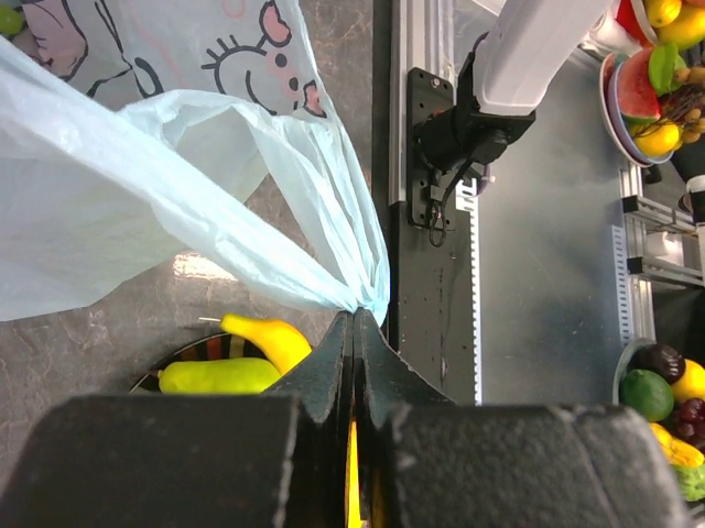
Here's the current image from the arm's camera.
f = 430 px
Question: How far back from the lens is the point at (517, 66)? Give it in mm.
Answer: About 330 millimetres

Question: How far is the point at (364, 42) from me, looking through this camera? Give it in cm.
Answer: About 49.9 centimetres

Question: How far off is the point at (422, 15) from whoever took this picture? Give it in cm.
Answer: About 55.4 centimetres

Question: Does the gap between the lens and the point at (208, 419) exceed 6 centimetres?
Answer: No

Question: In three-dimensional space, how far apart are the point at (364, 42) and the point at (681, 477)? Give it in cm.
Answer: About 72.6 centimetres

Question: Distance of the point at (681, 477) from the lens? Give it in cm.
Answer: About 60.4 centimetres

